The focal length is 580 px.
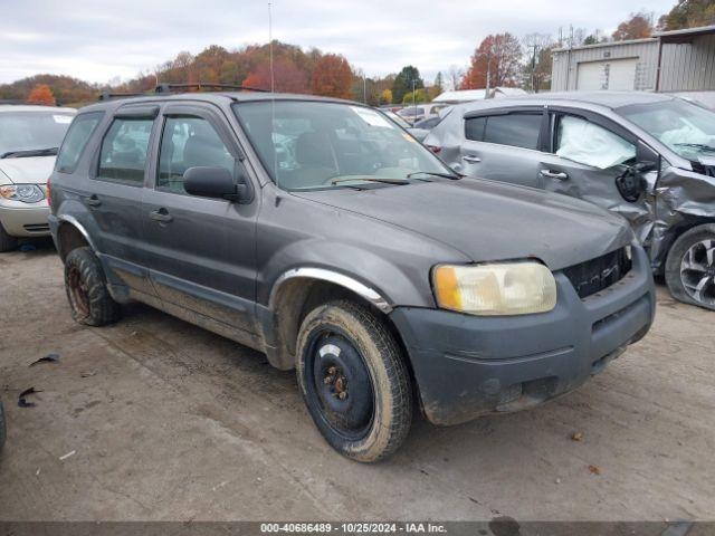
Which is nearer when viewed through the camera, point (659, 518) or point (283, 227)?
point (659, 518)

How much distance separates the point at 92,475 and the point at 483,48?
274 feet

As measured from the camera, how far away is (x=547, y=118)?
5.56 m

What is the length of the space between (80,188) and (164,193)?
1200 mm

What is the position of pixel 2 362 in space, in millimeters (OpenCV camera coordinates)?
(-2523, 672, 4133)

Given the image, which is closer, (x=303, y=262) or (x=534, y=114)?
(x=303, y=262)

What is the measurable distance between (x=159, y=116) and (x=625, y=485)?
3389mm

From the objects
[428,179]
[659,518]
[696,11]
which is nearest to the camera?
[659,518]

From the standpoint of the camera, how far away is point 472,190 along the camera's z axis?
10.7ft

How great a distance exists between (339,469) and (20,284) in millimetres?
4976

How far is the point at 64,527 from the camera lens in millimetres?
2420

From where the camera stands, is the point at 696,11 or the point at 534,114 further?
the point at 696,11

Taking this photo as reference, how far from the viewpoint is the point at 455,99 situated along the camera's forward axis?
47.1 m

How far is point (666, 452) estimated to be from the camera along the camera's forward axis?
9.24ft

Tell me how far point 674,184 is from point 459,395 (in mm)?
3367

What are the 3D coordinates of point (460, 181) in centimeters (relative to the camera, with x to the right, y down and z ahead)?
(63, -53, 356)

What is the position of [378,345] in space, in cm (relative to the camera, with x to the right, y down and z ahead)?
(9, 34, 252)

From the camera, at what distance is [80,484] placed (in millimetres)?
2699

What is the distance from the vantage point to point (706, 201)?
4.55 m

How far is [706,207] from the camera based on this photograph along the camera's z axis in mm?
4547

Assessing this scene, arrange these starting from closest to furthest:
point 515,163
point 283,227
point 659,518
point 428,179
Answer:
point 659,518, point 283,227, point 428,179, point 515,163

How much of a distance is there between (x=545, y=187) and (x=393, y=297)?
350 cm

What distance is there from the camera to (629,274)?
3.05 metres
